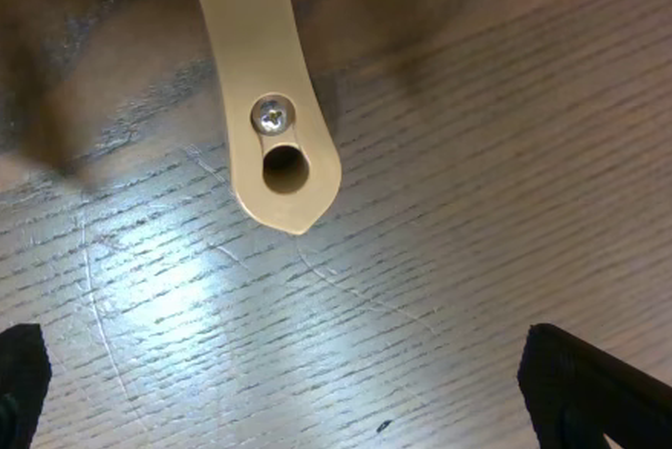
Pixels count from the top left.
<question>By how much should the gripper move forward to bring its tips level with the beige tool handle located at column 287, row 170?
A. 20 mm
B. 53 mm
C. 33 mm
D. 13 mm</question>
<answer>C</answer>
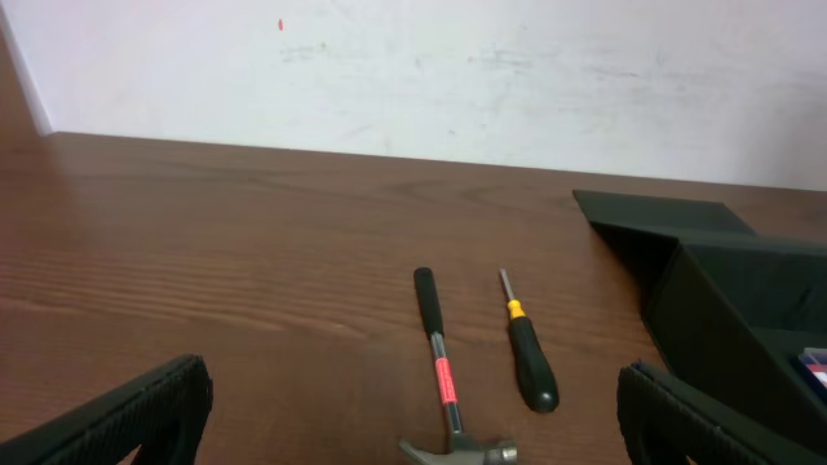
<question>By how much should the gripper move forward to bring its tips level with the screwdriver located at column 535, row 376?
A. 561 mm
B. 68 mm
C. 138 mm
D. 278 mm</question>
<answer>C</answer>
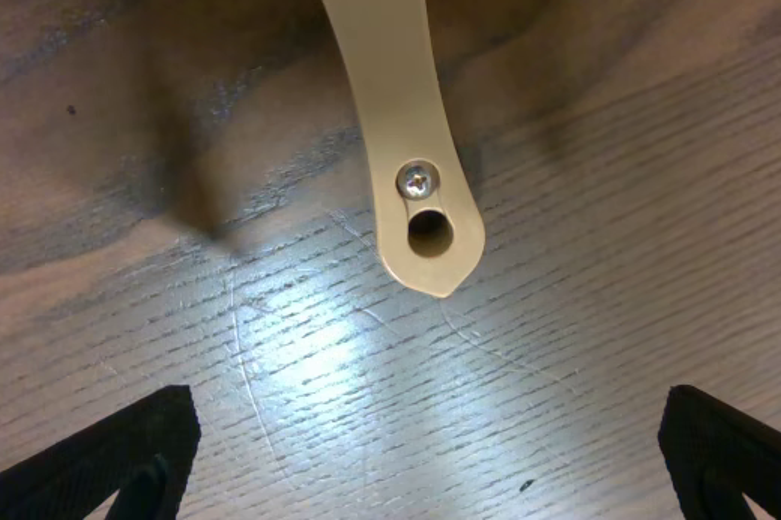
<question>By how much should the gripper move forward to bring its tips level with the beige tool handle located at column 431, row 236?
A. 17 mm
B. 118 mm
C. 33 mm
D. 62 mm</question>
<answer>C</answer>
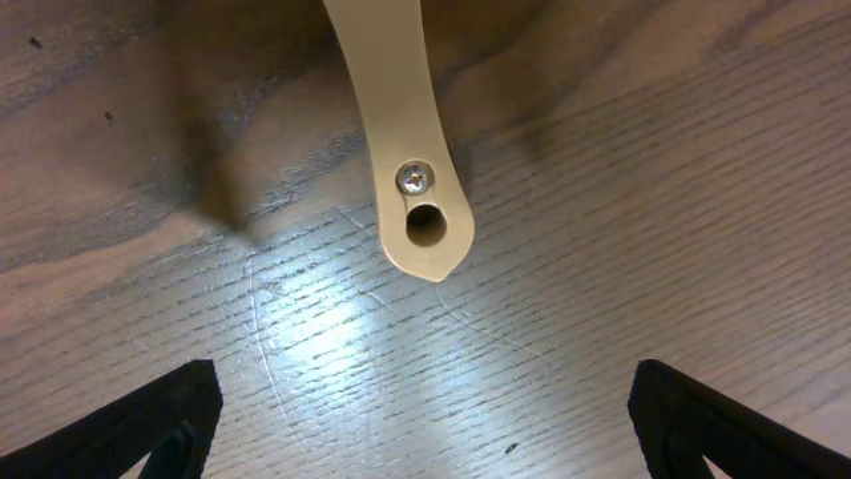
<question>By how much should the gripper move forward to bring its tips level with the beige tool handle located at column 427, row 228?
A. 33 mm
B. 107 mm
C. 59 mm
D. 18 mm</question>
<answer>A</answer>
